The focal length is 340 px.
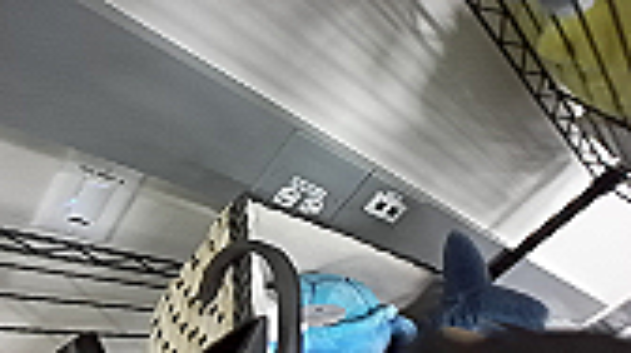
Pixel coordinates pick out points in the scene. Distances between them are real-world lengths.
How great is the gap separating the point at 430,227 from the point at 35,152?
53.1 cm

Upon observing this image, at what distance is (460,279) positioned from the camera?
16.51 inches

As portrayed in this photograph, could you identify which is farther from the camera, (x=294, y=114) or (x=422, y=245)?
(x=422, y=245)

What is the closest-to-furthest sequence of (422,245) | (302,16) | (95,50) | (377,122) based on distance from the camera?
(95,50) → (302,16) → (377,122) → (422,245)

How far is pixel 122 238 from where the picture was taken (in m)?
0.431

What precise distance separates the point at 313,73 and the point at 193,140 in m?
0.149

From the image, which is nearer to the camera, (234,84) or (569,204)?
(234,84)

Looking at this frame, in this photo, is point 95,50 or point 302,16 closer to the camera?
point 95,50

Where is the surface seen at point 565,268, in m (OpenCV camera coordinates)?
(0.685, 0.223, 0.901)

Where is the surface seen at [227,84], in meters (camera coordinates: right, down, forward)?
(-0.078, -0.095, 0.313)

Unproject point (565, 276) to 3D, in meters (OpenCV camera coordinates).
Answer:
(0.715, 0.254, 0.941)

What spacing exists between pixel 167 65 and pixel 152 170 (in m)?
0.109

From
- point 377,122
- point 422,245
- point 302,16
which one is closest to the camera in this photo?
point 302,16

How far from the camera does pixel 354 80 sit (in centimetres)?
39.6

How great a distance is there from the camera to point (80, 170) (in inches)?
14.21

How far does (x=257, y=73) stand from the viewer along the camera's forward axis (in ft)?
1.153

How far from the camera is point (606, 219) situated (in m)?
0.783

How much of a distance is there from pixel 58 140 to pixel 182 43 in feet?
0.458

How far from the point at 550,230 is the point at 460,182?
224 mm

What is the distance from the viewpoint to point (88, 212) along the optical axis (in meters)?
0.394

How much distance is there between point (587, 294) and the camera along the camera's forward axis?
0.988 m

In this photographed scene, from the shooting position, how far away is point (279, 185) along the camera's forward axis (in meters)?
0.398

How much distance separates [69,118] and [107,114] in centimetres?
2.9
